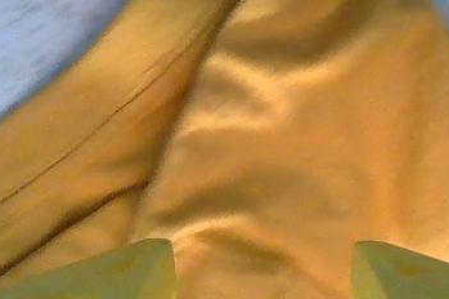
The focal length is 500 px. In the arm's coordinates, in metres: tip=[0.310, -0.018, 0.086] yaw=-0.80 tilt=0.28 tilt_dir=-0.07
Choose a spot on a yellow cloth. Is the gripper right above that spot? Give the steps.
Yellow cloth: at (279, 107)
Spot straight below the gripper: (223, 144)
Gap right in the picture: about 0.017 m
Gap up in the picture: about 0.010 m
Picture right, in the arm's axes = (cos(yaw), sin(yaw)) = (cos(-0.80), sin(-0.80)) = (0.697, -0.717)
Picture up, in the arm's axes = (-sin(yaw), cos(yaw)) = (0.717, 0.697)
Move = gap right * picture right + gap up * picture up = 0.017 * (0.697, -0.717) + 0.010 * (0.717, 0.697) = (0.019, -0.005) m
New position = tip + move = (0.310, -0.018) + (0.019, -0.005) = (0.329, -0.023) m
Length of the move = sqrt(0.019^2 + (-0.005)^2) = 0.01965 m
Lined up (within 0.02 m)? 0.01965 < 0.02, so yes
